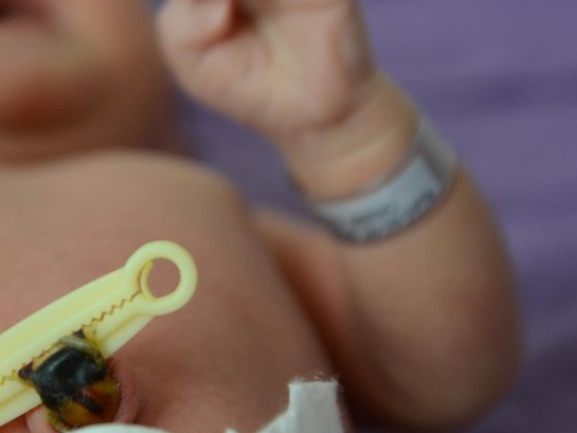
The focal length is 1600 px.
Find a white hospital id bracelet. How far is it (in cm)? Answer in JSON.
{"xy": [395, 192], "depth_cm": 31.0}
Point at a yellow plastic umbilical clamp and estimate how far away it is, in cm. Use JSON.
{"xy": [16, 348], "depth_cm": 25.0}
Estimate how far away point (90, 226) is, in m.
0.300
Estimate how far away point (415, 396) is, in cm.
32.8
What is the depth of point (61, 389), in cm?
24.6
